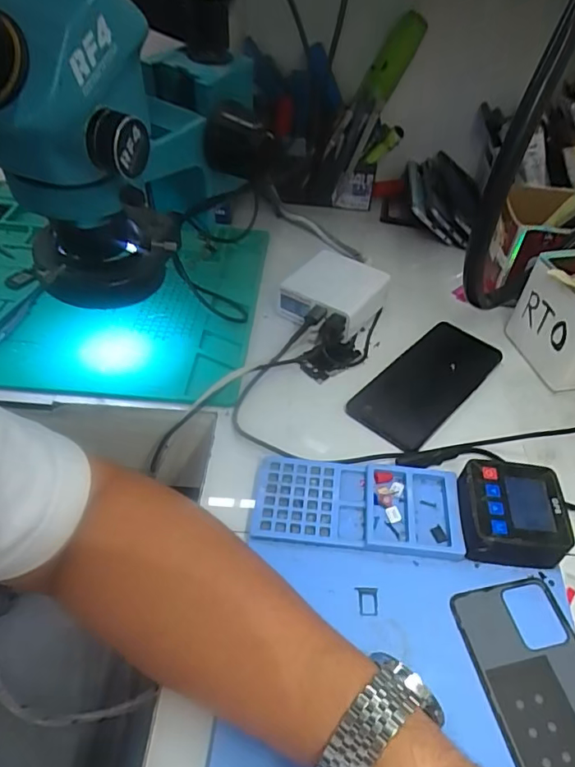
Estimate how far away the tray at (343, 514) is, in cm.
37.2
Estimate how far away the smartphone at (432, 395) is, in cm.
47.6
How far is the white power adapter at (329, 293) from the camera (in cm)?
52.8
